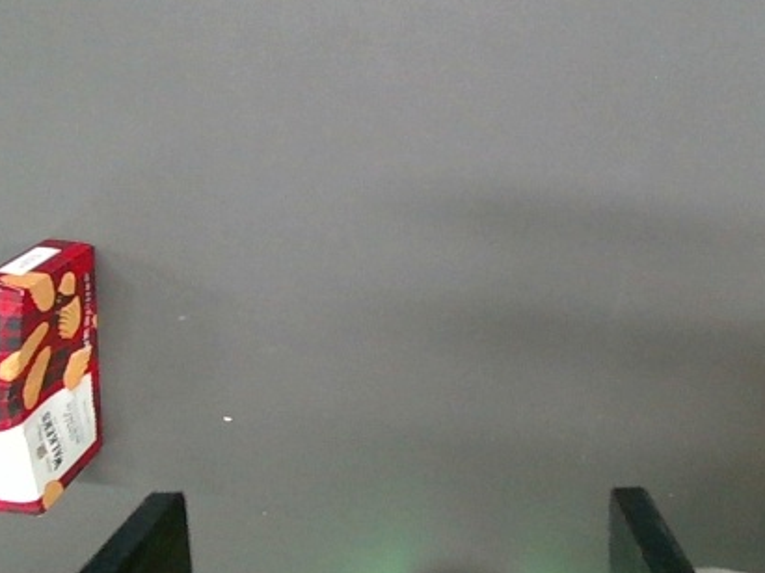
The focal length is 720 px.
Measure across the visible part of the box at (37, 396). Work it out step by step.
Physical size ≈ 22.2 cm
Endpoints: (31, 250), (42, 512)
Size in the image = √((42 - 31)² + (512 - 250)²) = 262 px
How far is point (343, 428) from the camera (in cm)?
68.2
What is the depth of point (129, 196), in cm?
60.7
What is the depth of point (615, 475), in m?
0.692
